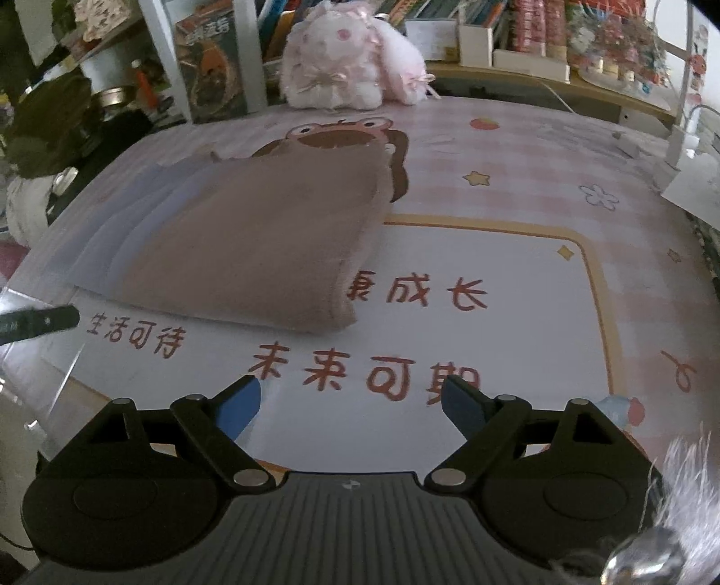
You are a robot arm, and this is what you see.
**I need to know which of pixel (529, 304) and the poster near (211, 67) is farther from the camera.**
the poster near (211, 67)

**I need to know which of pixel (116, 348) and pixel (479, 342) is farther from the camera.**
pixel (116, 348)

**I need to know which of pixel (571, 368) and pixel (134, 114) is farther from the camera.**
pixel (134, 114)

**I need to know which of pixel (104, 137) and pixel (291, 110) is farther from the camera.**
pixel (104, 137)

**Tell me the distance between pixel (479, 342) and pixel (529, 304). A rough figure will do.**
4 cm

